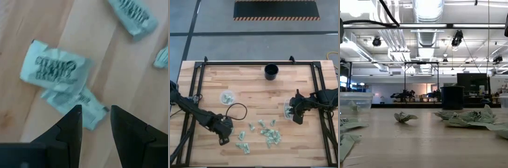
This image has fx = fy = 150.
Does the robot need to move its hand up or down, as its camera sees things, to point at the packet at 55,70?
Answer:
up
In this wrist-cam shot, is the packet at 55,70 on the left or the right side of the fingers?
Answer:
left
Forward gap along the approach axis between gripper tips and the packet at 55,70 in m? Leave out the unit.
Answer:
0.025
